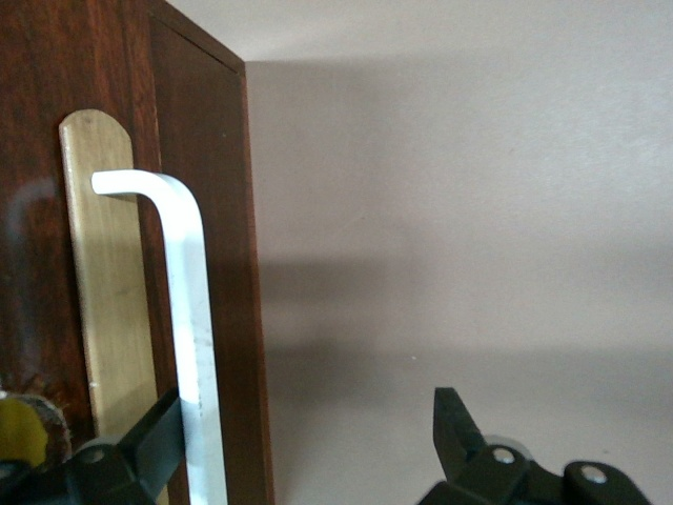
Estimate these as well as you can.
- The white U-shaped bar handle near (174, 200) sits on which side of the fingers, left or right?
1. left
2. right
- 1
